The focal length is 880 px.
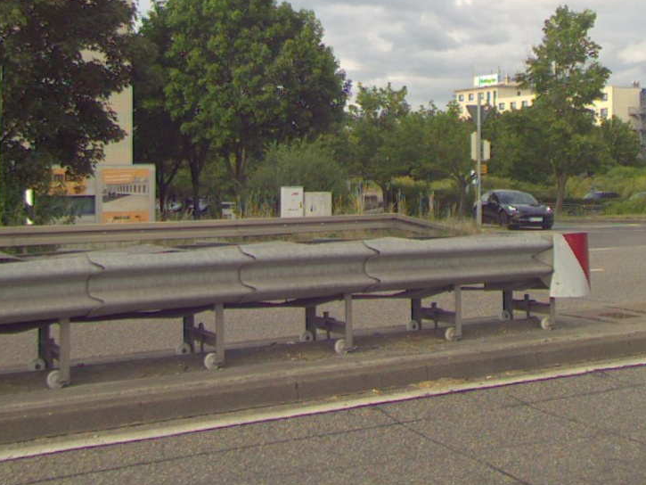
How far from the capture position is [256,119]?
1725 inches

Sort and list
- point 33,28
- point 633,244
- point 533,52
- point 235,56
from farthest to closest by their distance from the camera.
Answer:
point 533,52
point 235,56
point 633,244
point 33,28

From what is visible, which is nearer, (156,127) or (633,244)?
(633,244)

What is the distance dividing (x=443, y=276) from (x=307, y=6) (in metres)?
37.5

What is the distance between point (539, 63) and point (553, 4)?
3917 mm

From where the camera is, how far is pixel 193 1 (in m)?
40.6

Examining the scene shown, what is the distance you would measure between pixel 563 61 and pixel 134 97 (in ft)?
93.5

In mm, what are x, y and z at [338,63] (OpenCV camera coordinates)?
(751, -8933, 44941)

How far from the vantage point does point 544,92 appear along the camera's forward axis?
181 ft

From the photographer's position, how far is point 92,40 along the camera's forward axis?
16.5 meters

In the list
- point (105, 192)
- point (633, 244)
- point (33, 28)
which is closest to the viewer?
point (33, 28)

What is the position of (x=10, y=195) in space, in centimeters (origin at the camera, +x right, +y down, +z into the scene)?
(-603, -88, 1684)

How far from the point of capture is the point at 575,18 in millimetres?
55606

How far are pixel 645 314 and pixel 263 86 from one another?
33.7 m

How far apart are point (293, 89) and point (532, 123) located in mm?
20624

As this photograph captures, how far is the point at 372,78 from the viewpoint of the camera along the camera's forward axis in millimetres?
76631

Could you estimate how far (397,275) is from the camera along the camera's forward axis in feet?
20.9

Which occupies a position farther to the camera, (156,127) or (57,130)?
(156,127)

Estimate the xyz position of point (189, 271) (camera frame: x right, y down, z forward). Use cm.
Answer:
(-85, 17, 561)

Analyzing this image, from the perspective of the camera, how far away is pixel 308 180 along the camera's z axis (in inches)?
1391

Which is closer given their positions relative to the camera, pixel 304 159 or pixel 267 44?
pixel 304 159

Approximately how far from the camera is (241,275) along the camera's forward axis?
5764 mm

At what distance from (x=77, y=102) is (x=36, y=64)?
3.60ft
